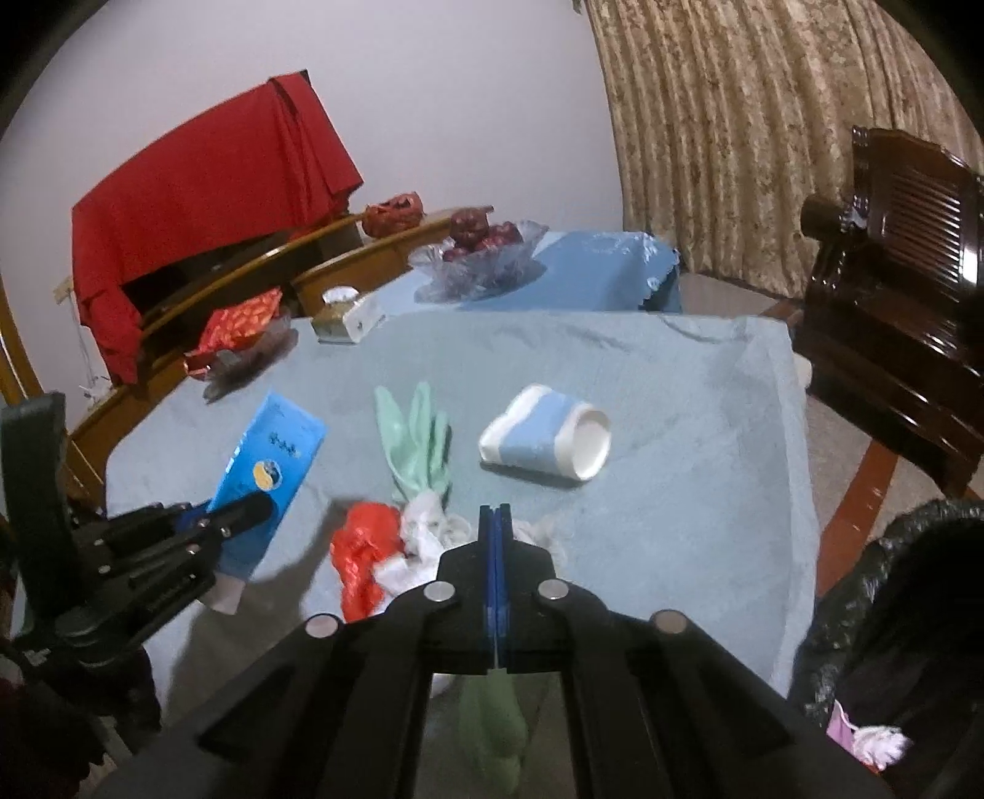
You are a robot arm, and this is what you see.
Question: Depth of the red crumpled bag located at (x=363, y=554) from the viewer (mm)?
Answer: 201 millimeters

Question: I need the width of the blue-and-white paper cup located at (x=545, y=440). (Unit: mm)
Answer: 88 millimeters

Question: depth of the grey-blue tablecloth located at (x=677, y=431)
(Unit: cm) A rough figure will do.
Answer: 27 centimeters

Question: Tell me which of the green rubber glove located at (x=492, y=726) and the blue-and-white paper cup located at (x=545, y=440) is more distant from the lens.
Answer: the blue-and-white paper cup

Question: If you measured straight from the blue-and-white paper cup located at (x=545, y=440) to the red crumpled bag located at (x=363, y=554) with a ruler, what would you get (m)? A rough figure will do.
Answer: 0.13 meters

